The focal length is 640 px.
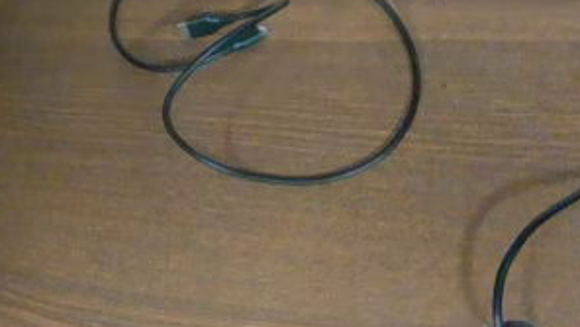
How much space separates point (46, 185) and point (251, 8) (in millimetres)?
250

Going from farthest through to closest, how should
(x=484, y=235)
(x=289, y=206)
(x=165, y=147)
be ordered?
1. (x=165, y=147)
2. (x=289, y=206)
3. (x=484, y=235)

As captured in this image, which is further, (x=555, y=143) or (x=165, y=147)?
(x=165, y=147)

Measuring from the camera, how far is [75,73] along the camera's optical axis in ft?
1.954

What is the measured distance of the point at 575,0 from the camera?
1.743 ft

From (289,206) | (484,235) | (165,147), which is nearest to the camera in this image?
(484,235)

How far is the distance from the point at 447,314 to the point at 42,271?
32.9cm

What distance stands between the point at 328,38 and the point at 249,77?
7.6cm

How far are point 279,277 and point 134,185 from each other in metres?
0.151

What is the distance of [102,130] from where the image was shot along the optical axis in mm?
569

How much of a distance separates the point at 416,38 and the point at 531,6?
92 mm

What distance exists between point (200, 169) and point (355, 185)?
5.10 inches

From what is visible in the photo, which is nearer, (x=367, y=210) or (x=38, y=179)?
(x=367, y=210)

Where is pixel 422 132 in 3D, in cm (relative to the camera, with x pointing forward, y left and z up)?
(51.8, -10.1, 2.5)

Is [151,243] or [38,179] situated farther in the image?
[38,179]

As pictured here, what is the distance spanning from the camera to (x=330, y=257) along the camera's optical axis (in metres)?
0.498

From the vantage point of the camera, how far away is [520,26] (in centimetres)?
53.3

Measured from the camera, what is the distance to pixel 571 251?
1.550ft

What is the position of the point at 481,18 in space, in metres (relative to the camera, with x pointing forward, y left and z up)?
(0.540, -0.154, 0.119)

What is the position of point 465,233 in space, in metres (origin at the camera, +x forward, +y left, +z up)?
(0.488, -0.124, -0.050)

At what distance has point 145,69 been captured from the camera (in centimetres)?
58.2

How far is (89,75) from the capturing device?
1.941ft

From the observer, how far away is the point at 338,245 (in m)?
0.500
